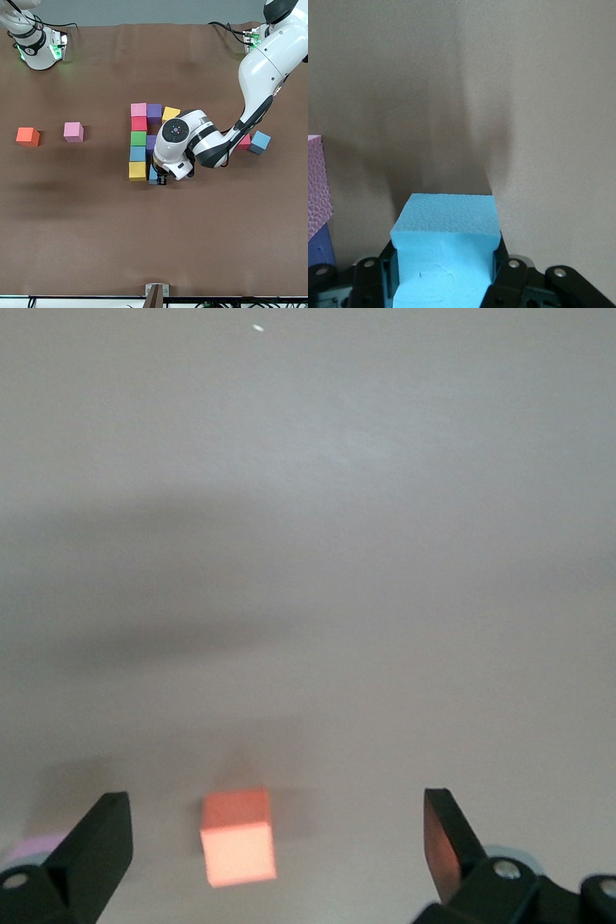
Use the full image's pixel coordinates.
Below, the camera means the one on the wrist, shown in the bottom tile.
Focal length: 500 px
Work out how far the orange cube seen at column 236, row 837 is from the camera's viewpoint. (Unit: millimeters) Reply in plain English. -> From the lens, the orange cube seen at column 236, row 837 is about 453mm away.
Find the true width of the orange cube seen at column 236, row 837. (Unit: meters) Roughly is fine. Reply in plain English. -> Width-wise, the orange cube seen at column 236, row 837 comes in at 0.07m.
